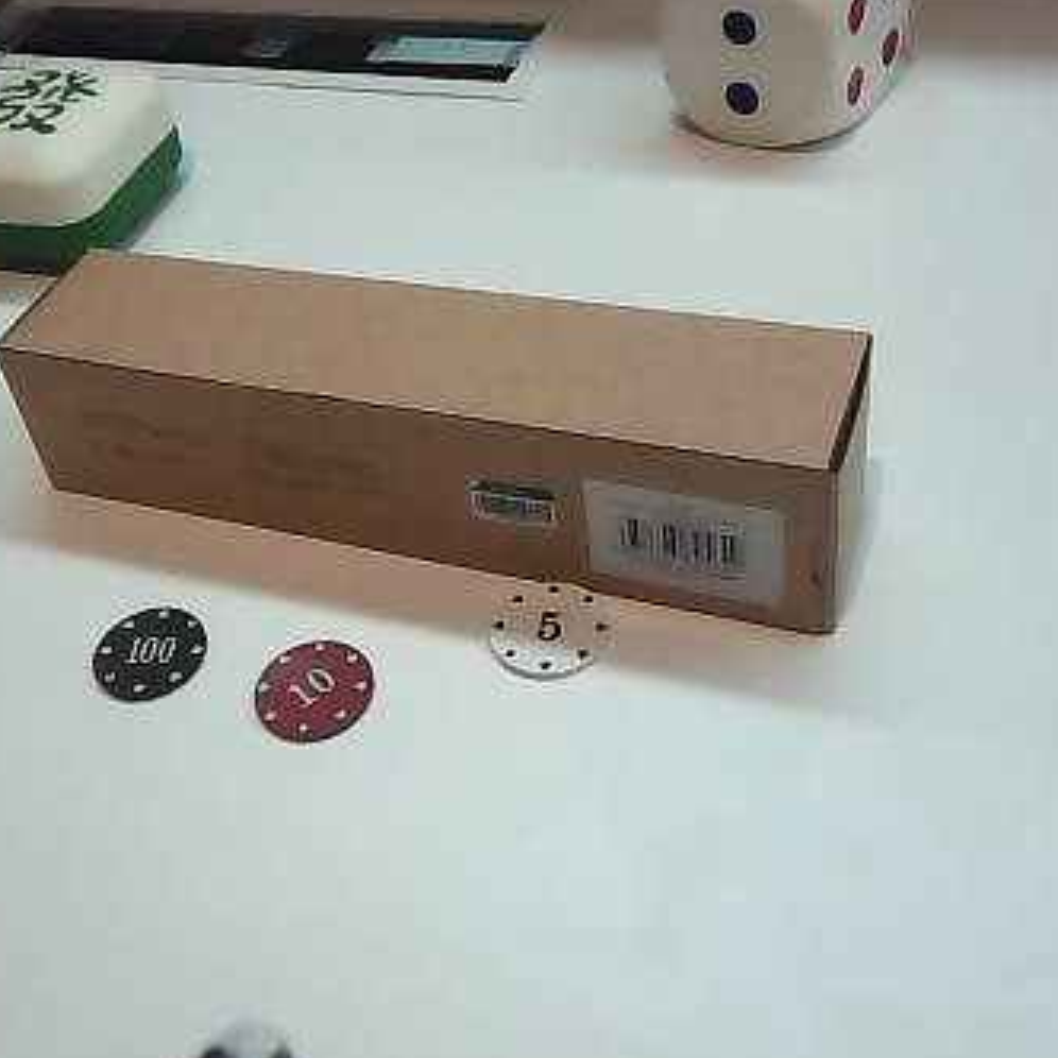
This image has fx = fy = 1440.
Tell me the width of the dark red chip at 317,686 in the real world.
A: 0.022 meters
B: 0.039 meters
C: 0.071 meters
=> B: 0.039 meters
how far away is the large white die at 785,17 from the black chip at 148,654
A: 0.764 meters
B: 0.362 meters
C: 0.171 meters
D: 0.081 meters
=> B: 0.362 meters
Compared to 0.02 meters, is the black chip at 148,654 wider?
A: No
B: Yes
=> B: Yes
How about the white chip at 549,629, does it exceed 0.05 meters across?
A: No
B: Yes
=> A: No
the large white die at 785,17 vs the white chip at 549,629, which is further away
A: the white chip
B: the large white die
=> B: the large white die
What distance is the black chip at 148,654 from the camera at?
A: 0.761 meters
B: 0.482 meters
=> B: 0.482 meters
